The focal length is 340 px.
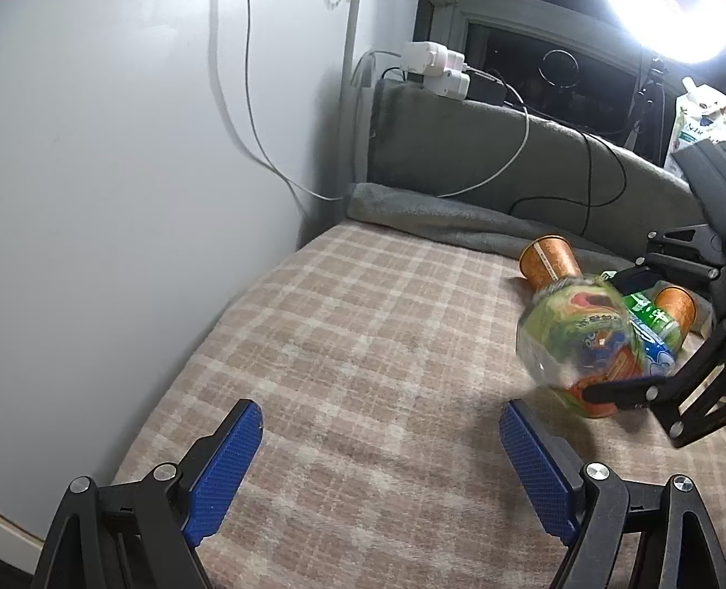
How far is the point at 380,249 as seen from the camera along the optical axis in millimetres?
411

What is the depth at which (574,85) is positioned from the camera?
0.873 metres

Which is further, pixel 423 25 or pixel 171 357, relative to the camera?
pixel 423 25

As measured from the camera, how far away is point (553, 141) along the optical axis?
1.193ft

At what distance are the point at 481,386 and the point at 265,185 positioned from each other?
318mm

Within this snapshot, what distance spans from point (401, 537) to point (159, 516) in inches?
5.86

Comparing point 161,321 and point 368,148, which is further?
point 368,148

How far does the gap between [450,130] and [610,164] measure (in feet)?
0.763

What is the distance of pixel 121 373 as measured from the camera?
0.764 feet

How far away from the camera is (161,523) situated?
5.1 cm

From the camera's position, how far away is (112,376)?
22.3 centimetres

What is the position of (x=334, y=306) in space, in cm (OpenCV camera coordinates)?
(-2.7, 1.1, 31.6)

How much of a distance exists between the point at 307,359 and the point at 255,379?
44 millimetres

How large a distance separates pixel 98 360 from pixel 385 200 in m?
0.387

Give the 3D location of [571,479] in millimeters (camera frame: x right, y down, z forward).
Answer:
(48, 43, 58)

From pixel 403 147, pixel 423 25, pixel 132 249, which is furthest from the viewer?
pixel 423 25

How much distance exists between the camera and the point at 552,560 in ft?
0.428

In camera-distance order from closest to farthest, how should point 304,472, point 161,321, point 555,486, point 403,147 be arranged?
1. point 555,486
2. point 304,472
3. point 161,321
4. point 403,147

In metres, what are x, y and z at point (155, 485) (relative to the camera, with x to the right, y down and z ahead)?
(-0.054, 0.047, 0.063)

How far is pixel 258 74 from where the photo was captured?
0.281m

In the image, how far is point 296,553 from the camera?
0.140 meters

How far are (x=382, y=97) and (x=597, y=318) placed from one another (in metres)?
0.411

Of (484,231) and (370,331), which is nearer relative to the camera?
(370,331)
